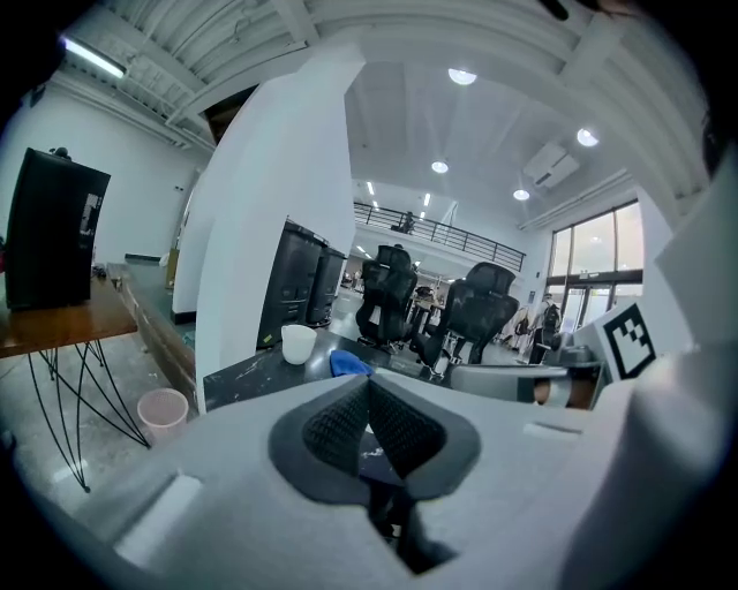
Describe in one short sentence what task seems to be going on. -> A gripper seems to be approaching a white cup and a blue object on a dark countertop, perhaps to pick one up or move it.
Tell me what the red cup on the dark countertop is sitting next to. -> The cup is white, not red; it's beside a blue object.
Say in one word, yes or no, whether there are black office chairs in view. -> Yes
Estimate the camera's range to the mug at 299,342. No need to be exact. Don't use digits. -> thirty-eight centimetres
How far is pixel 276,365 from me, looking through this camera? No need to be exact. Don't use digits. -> thirty-six centimetres
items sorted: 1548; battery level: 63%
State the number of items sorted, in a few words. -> 1548 items
